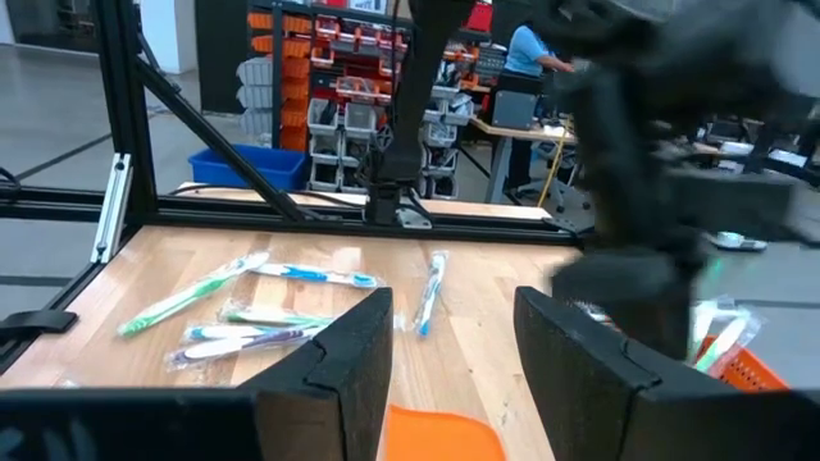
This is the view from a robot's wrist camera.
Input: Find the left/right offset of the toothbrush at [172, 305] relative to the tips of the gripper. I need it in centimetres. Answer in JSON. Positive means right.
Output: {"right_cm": -27.1}
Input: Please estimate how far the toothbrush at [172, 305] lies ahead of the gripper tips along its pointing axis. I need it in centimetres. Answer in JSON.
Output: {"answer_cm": 29.2}
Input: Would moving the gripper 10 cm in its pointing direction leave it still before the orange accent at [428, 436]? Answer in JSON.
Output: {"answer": true}
